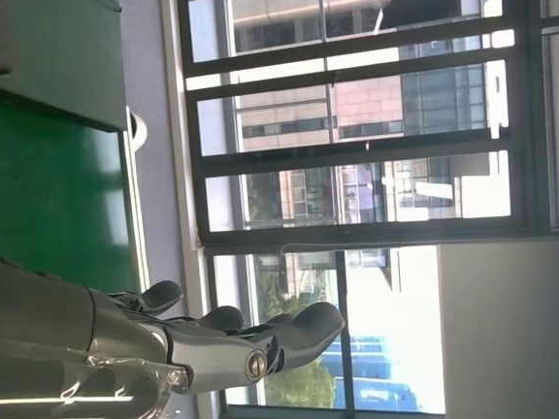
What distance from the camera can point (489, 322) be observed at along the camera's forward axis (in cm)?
191.4

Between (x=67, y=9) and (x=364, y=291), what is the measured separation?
188.8 cm

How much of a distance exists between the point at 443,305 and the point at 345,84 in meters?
1.110

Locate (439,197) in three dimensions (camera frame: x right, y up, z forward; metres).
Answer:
(0.721, 0.055, 2.010)

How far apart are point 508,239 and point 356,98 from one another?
90.8cm

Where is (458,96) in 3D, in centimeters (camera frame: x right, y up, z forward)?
(79.0, 50.5, 196.6)

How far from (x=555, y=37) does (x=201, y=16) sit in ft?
5.199

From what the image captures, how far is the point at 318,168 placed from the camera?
2.107 m

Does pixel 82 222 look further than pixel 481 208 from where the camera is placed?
No

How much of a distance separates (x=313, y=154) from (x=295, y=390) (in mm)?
1220

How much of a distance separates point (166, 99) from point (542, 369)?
2041 millimetres

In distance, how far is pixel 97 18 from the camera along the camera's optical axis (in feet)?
1.615

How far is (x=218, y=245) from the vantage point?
2.179 metres

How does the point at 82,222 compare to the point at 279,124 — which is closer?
the point at 82,222

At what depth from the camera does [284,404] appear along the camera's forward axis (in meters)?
2.210

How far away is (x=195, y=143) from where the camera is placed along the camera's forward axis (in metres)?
2.163

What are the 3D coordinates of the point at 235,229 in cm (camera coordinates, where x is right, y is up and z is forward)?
(-23.7, -10.5, 220.1)

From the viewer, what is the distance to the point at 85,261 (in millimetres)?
483

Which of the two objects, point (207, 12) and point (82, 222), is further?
point (207, 12)

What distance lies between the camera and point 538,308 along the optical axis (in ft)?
6.149

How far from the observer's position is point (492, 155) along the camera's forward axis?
6.402ft
